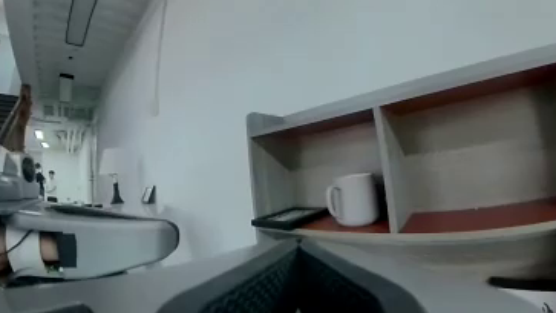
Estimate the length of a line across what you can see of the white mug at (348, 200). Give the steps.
Physical size ≈ 9.0 cm
Opposite edges: (327, 200), (376, 200)
Size in the image = 376 - 327 = 49 px
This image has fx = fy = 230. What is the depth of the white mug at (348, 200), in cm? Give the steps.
Distance from the camera = focal length · physical size / size in the image = 230 · 9.0 / 49 = 42.2 cm
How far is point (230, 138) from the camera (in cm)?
79.0
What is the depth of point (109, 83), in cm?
266.4
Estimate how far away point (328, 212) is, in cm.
53.5
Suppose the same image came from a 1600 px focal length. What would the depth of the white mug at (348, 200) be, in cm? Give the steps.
Distance from the camera = focal length · physical size / size in the image = 1600 · 9.0 / 49 = 293.9 cm
